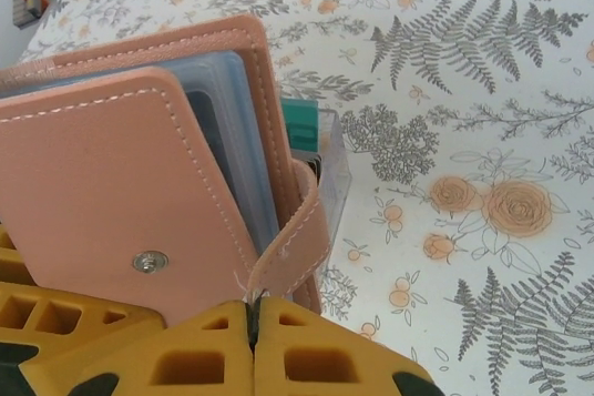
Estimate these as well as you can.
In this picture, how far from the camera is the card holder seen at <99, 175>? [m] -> ~0.099 m
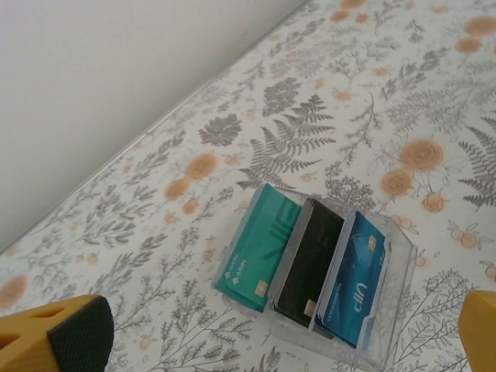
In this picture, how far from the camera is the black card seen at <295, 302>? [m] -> ~0.253 m
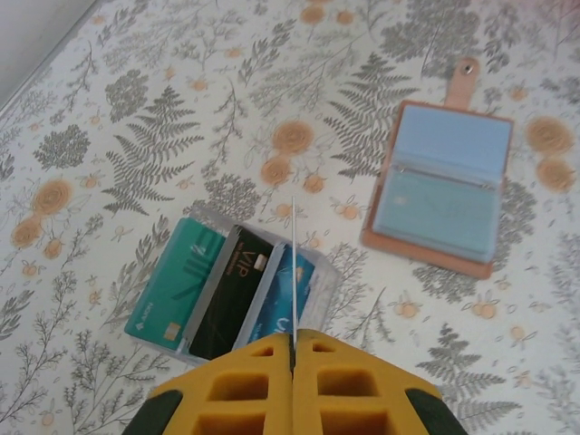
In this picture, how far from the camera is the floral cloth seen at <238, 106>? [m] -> ~0.381 m
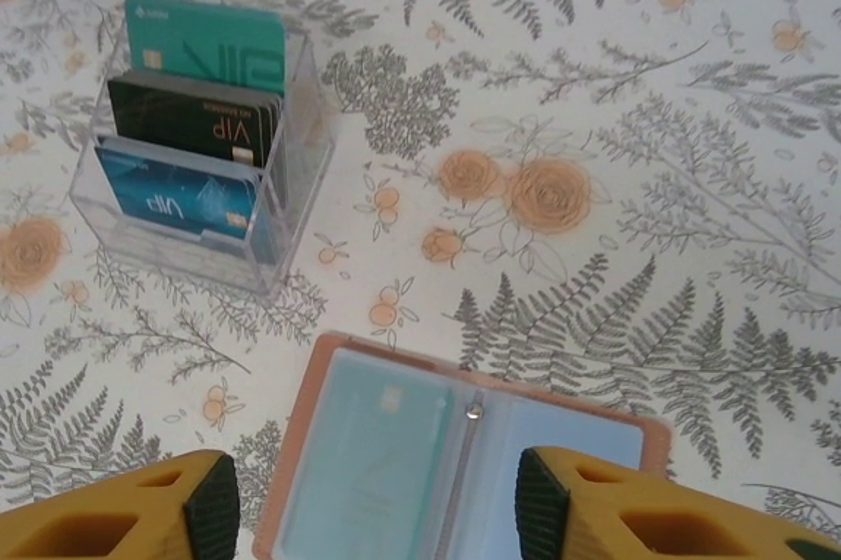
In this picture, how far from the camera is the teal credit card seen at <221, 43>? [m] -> ~0.270 m
